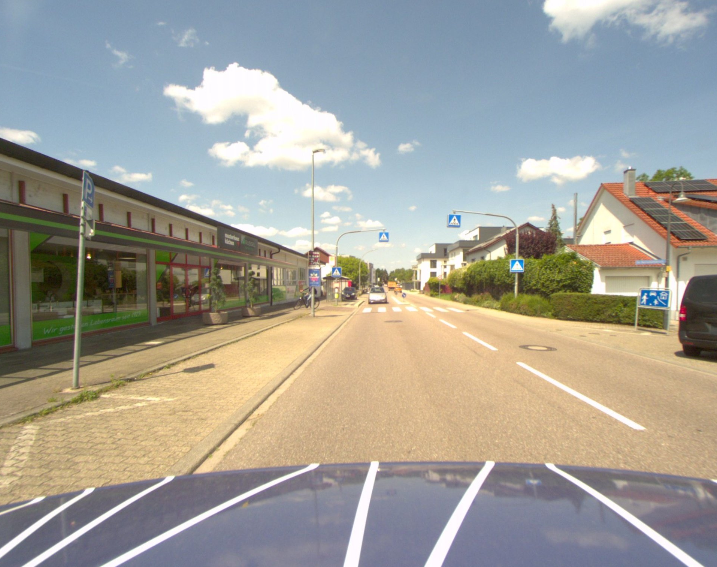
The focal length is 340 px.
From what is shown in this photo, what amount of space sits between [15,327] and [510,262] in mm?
22644

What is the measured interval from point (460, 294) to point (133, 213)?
2699cm

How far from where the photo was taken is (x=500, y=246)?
48190 millimetres

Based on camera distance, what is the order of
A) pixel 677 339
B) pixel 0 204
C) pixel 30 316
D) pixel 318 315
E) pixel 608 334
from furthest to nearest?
pixel 318 315 → pixel 608 334 → pixel 30 316 → pixel 0 204 → pixel 677 339

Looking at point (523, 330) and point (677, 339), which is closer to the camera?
point (677, 339)

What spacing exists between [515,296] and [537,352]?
13.3 meters

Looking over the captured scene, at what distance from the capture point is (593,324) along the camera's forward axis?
14164 millimetres

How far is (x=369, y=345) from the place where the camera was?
9642 mm

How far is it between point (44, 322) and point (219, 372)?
5.65 m

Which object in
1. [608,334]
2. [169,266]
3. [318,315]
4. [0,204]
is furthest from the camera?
[318,315]

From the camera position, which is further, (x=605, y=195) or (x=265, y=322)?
(x=605, y=195)

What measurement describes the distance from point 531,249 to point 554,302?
13.3 meters

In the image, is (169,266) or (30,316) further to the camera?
(169,266)

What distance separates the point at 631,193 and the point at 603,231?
2.98m

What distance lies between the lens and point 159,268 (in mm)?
13167

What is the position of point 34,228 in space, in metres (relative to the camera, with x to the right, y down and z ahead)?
(-5.74, -0.98, 6.42)

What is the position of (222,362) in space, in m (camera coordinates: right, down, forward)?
(-2.86, 1.70, 7.36)

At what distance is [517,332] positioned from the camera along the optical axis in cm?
1174

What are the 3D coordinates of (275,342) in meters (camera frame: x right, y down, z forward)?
(-2.38, 1.75, 10.09)

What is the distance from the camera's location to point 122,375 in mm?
6132

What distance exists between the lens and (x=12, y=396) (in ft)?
16.7

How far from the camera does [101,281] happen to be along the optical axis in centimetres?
1598

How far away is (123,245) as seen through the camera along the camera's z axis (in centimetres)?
846
